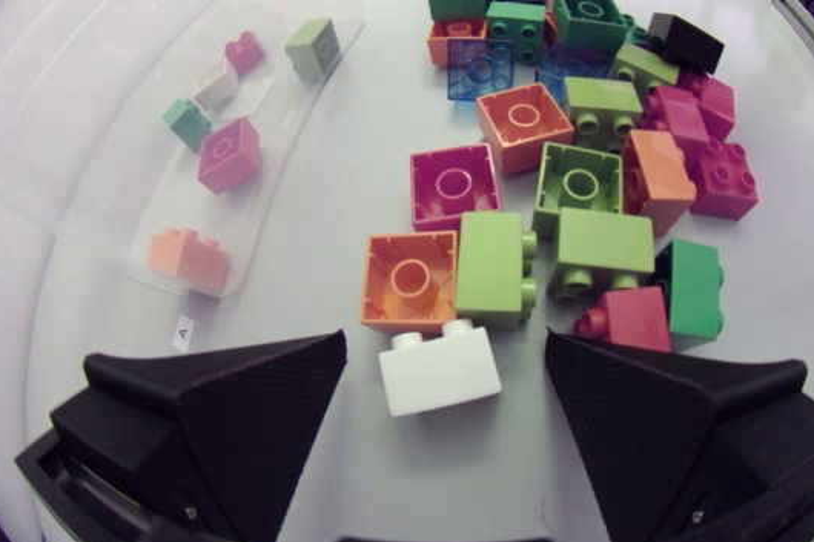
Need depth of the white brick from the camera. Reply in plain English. It's about 9.2 centimeters away.
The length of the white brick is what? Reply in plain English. 3.2 centimeters, roughly.
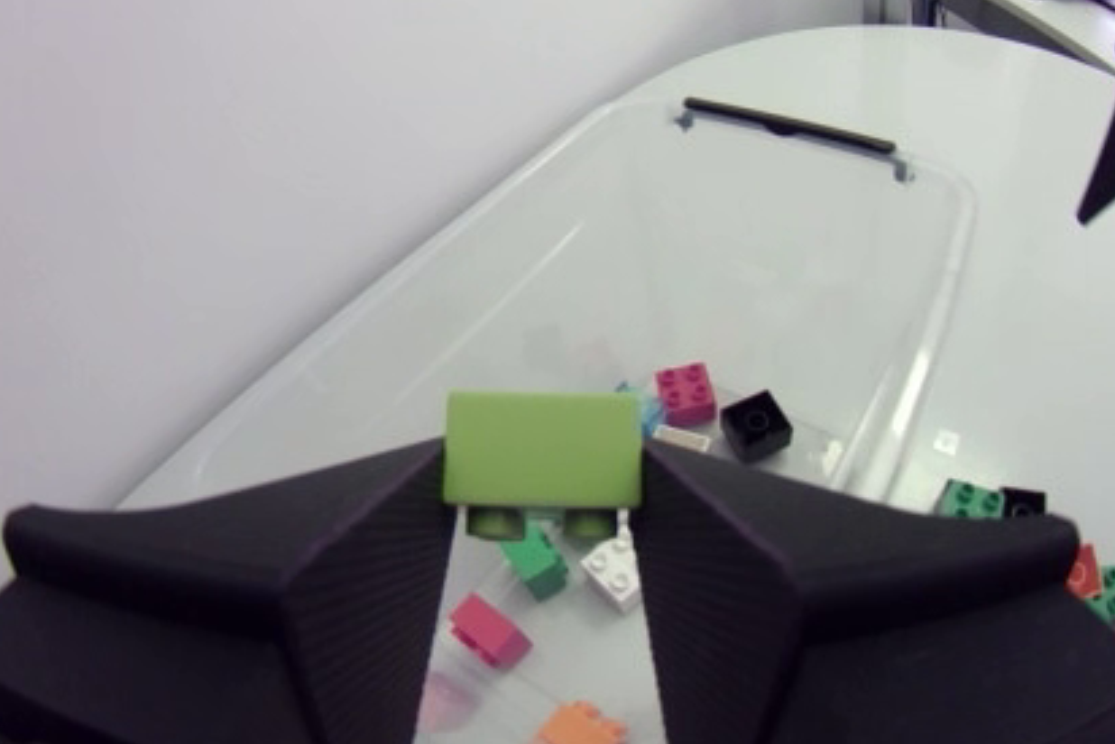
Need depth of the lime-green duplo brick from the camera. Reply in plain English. It's about 9.1 centimeters away.
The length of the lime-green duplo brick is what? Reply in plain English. 3.0 centimeters, roughly.
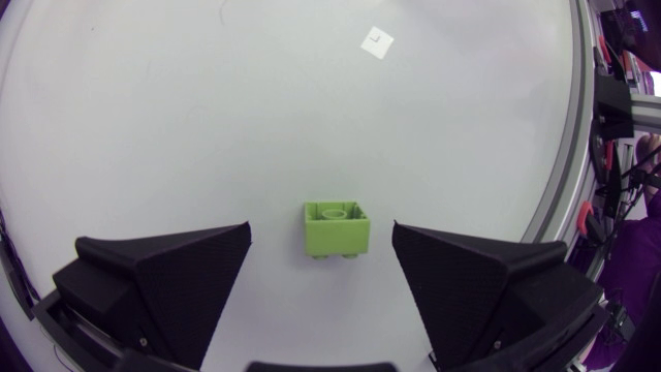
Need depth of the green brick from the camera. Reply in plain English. It's about 10.8 centimeters away.
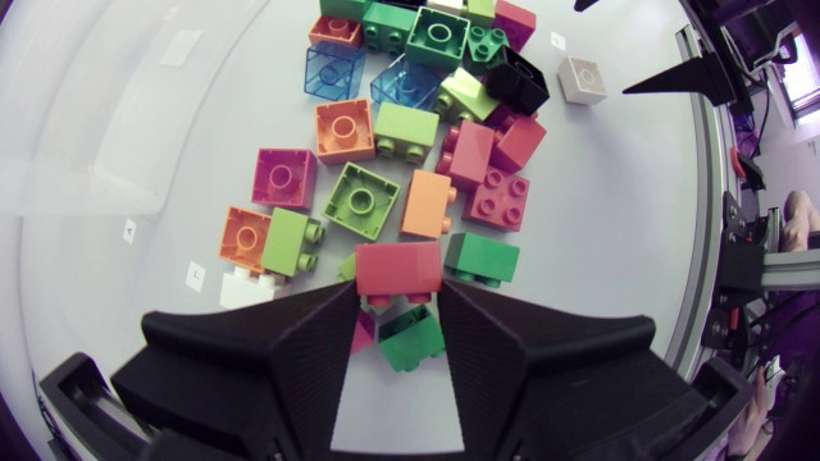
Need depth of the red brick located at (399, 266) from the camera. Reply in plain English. It's about 10.2 centimeters away.
